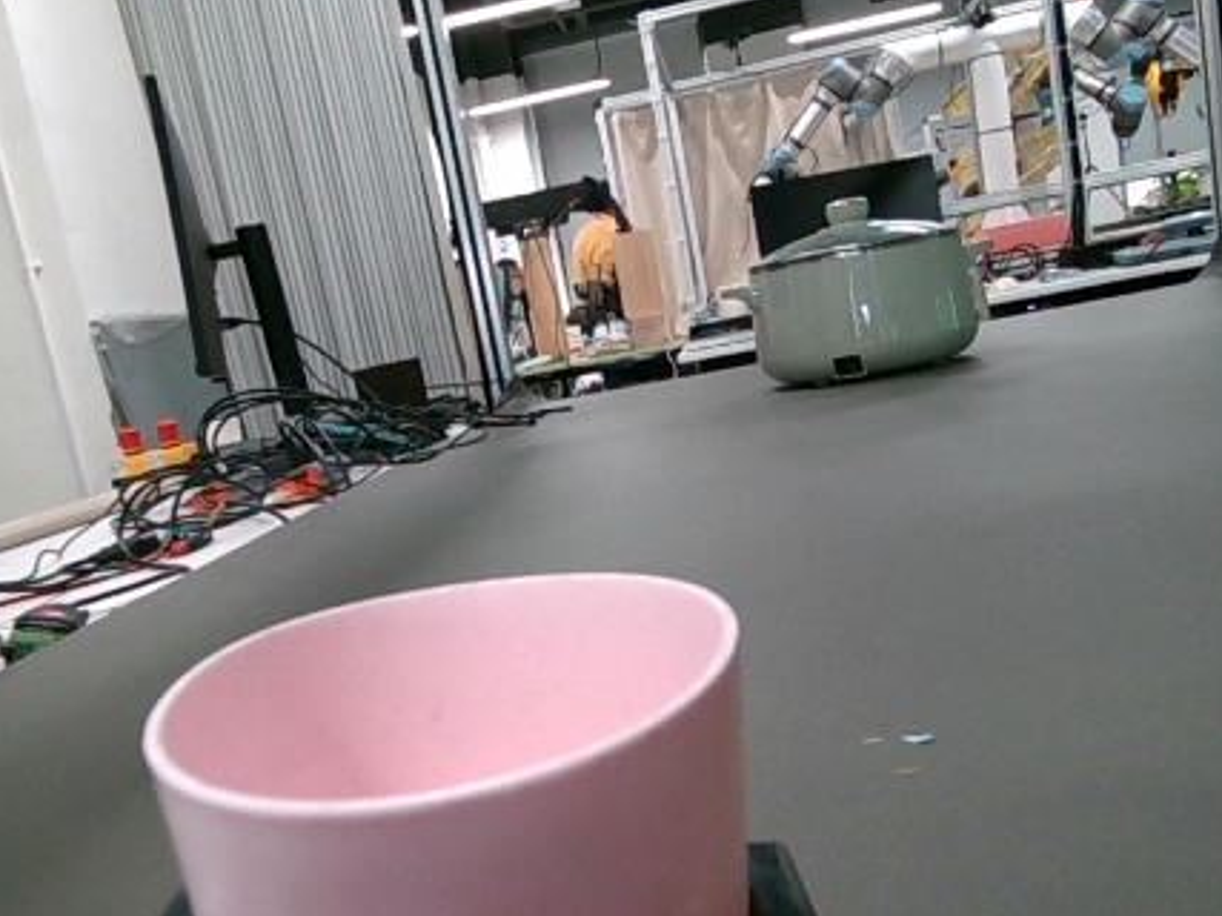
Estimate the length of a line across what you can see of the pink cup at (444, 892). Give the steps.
Actual size ≈ 5.9 cm
Edges: (194, 900), (746, 884)
Size in the image = √((746 - 194)² + (900 - 884)²) = 552 px
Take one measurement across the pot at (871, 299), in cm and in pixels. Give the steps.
Actual size ≈ 23.4 cm
Edges: (751, 308), (968, 267)
Size in the image = √((968 - 751)² + (308 - 267)²) = 221 px
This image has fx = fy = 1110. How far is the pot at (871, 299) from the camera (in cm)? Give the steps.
Distance = focal length · actual size / size in the image = 1110 · 23.4 / 221 = 117.5 cm
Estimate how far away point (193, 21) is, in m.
2.895
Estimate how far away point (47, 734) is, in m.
0.452
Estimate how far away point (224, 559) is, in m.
0.842
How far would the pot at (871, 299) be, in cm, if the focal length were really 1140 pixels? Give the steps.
Distance = focal length · actual size / size in the image = 1140 · 23.4 / 221 = 120.7 cm
